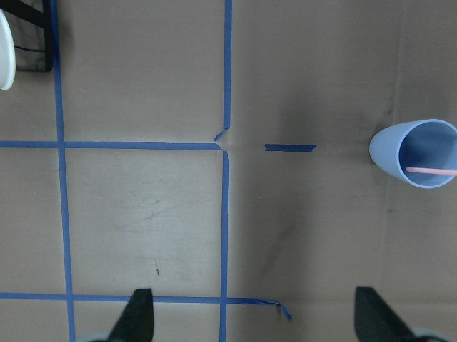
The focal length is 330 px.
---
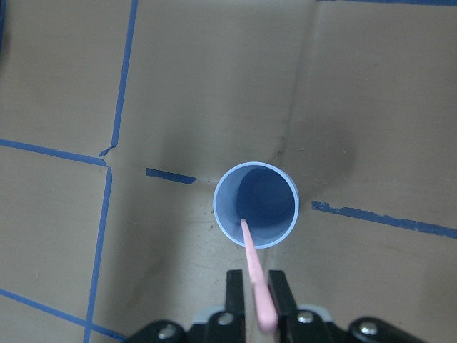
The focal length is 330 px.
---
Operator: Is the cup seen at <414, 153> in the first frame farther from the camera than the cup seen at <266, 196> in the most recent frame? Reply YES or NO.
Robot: YES
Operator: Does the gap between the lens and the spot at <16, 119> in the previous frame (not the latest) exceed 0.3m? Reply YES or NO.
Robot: YES
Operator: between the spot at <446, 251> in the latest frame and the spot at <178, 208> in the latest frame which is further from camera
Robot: spot at <178, 208> in the latest frame
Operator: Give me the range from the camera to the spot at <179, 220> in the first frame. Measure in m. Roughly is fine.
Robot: 0.49
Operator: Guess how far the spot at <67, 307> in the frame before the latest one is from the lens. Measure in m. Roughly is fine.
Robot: 0.51
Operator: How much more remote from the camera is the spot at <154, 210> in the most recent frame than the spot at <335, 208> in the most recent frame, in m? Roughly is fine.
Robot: 0.07
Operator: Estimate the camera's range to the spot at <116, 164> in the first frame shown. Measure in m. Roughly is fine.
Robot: 0.48
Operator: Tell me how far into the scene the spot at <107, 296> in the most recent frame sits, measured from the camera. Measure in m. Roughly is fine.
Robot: 0.47
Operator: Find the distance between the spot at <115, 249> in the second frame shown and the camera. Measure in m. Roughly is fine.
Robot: 0.46
